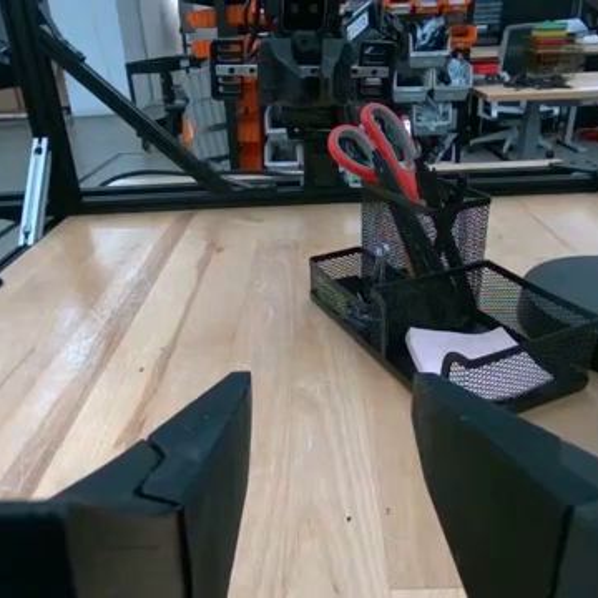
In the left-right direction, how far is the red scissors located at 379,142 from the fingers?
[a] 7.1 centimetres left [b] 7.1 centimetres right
b
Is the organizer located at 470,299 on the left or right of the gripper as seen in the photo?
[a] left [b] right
b
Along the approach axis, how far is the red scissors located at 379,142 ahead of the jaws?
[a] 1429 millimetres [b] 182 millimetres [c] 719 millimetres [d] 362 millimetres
d
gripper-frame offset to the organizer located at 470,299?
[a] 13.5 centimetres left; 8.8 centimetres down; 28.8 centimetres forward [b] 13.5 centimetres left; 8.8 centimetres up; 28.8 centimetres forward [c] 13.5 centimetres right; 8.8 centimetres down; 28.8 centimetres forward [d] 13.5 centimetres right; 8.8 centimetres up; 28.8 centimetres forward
c
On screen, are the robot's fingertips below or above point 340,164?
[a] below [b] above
a
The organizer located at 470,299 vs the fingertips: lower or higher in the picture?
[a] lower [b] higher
b
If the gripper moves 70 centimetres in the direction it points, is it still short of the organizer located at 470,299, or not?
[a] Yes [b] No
b
